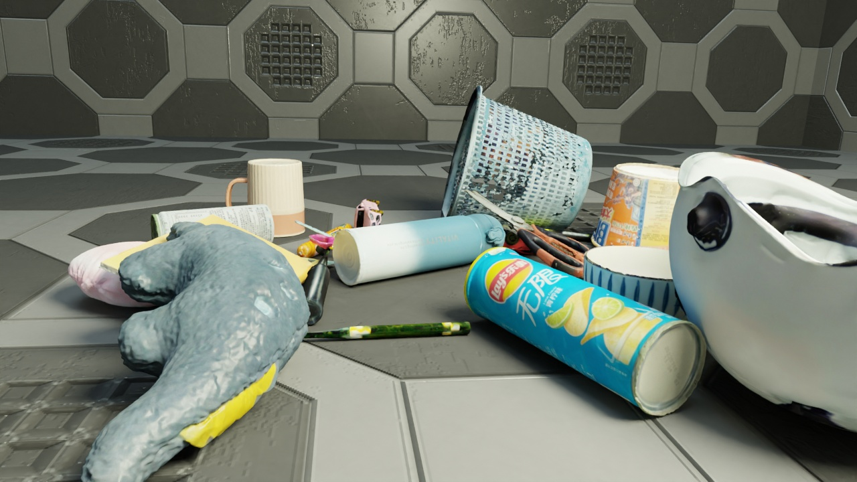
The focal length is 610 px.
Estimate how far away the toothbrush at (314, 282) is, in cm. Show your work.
Opposite edges: (323, 248), (307, 325)
Real span across the line of sight ≈ 8.4 cm
Apparent span = √((323 − 307)² + (325 − 248)²) = 79 px
Depth = focal length × real span / apparent span = 610 × 8.4 / 79 = 64.9 cm
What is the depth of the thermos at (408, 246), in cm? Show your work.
Opposite edges: (332, 258), (505, 235)
Real span across the line of sight ≈ 21.0 cm
Apparent span = √((505 − 332)² + (258 − 235)²) = 175 px
Depth = focal length × real span / apparent span = 610 × 21.0 / 175 = 73.2 cm
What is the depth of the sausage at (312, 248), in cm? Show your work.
Opposite edges: (297, 254), (352, 226)
Real span across the line of sight ≈ 8.4 cm
Apparent span = √((352 − 297)² + (254 − 226)²) = 62 px
Depth = focal length × real span / apparent span = 610 × 8.4 / 62 = 82.6 cm
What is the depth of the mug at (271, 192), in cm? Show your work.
Opposite edges: (225, 199), (304, 199)
Real span across the line of sight ≈ 11.8 cm
Apparent span = 304 − 225 = 79 px
Depth = focal length × real span / apparent span = 610 × 11.8 / 79 = 91.1 cm
